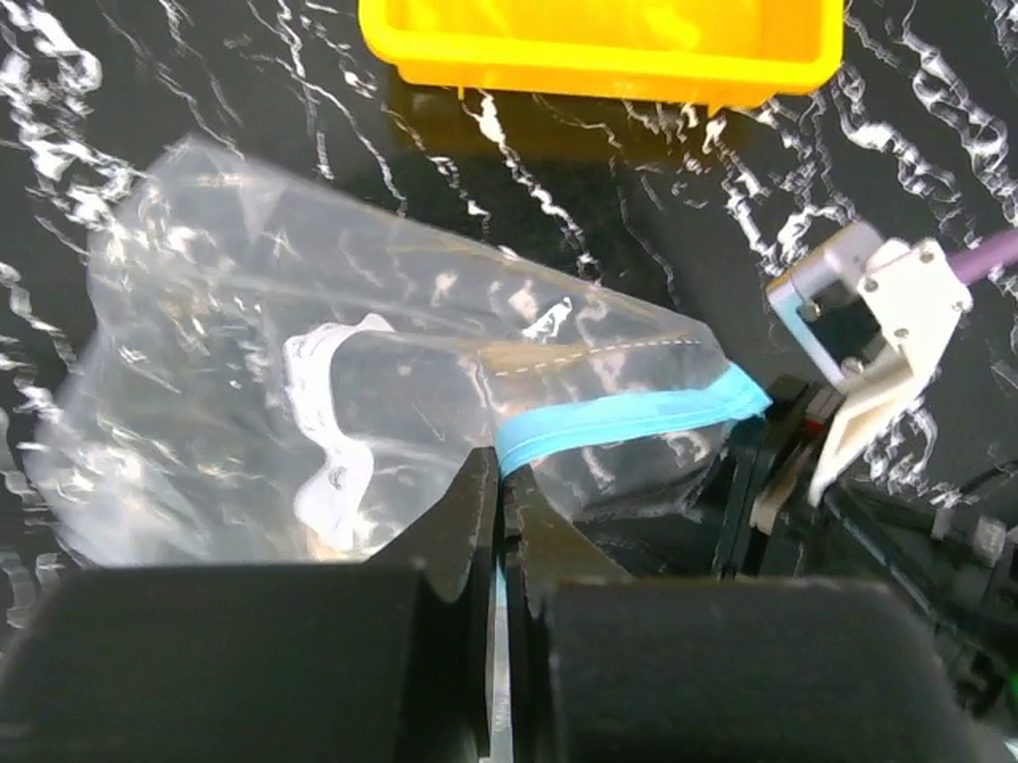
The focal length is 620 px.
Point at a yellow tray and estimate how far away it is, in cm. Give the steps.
Pixel: (433, 43)
Endpoints: (376, 54), (840, 54)
Apparent span = 840 - 376 = 464 px
True span ≈ 23.9 cm
Distance from the camera = focal length × true span / apparent span = 620 × 23.9 / 464 = 31.9 cm
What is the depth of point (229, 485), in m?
0.334
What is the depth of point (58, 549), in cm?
34.4
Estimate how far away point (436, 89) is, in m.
0.364
